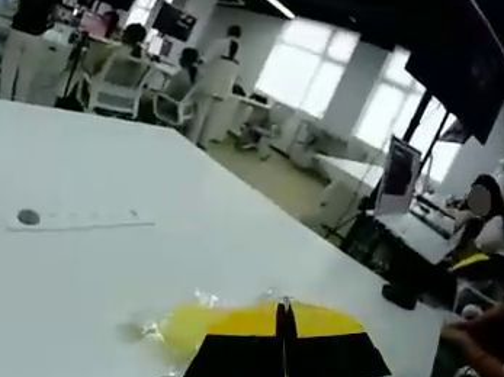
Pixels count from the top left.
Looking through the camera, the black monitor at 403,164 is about 971mm away.
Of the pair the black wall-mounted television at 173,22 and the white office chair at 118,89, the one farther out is the black wall-mounted television.
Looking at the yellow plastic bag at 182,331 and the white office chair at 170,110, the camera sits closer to the yellow plastic bag.
